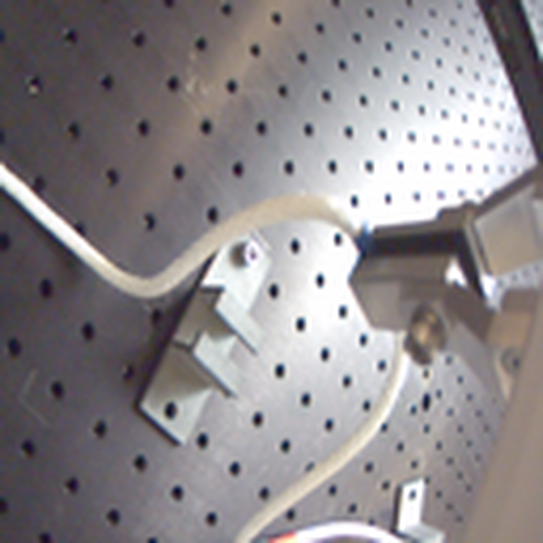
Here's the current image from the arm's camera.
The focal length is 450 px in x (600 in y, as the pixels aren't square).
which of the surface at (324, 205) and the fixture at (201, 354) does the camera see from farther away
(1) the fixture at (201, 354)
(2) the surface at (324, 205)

1

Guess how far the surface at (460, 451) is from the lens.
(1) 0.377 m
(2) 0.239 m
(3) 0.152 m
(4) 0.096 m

1

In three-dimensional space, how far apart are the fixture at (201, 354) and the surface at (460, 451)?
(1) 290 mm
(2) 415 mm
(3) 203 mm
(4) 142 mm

1

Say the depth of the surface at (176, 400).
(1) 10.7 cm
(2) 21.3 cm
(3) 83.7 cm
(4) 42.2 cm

2

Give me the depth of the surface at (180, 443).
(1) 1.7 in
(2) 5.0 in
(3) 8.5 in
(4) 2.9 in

3

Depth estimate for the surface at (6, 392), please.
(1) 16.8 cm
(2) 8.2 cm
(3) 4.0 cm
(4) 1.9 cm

1

